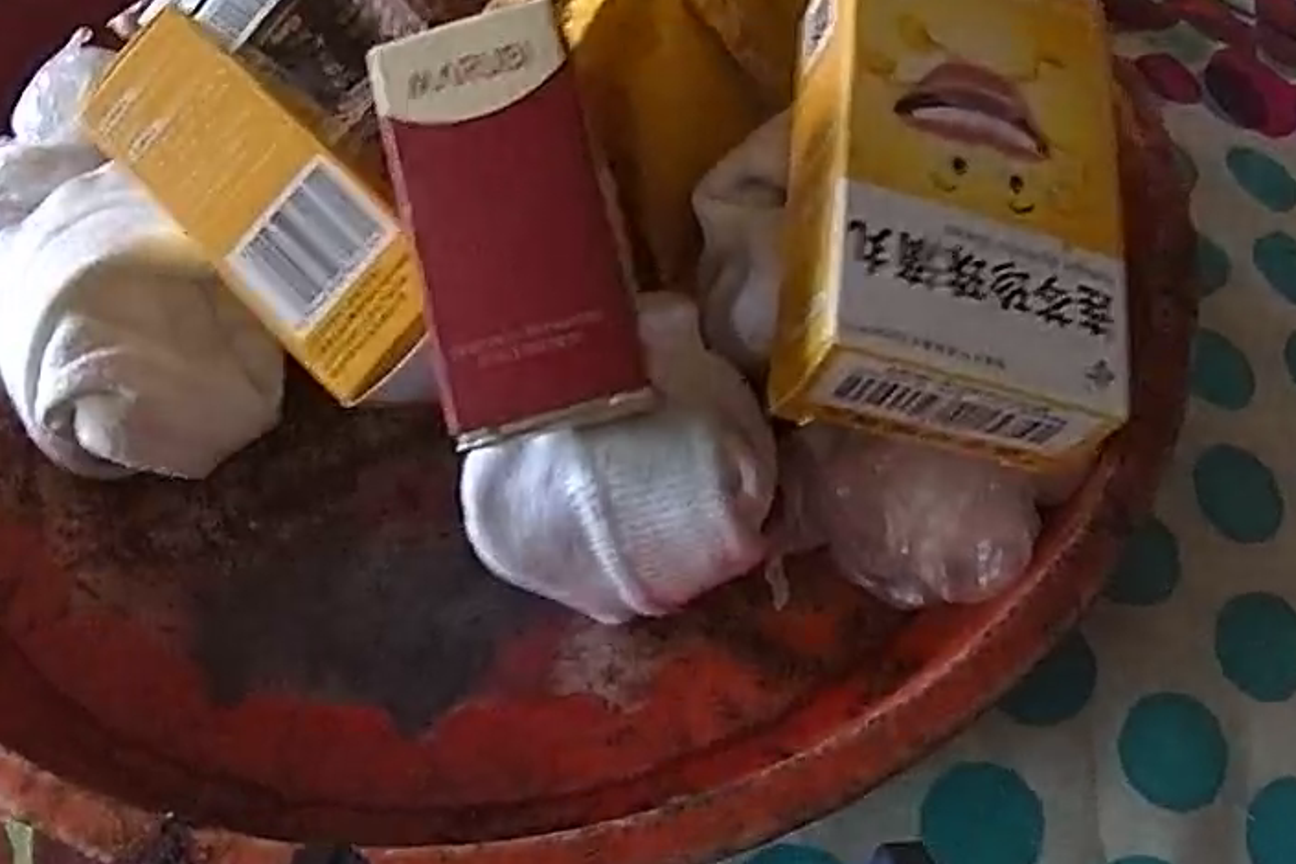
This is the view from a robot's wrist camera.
Carrying the rolled white sock to the large yellow box located at (962, 212) means a horizontal move to the right in the frame.
Horizontal move in the image needed to bring the rolled white sock to the red tray located at (43, 690): left.
Which way the smaller yellow box located at (263, 203) moves to reach the large yellow box located at (962, 212), left or right in the image: right.
Which way the dark red box located at (521, 249) moves to reach the smaller yellow box located at (263, 203), left or right in the image: left.
Vertical direction of the rolled white sock from the smaller yellow box located at (263, 203) in the frame: down
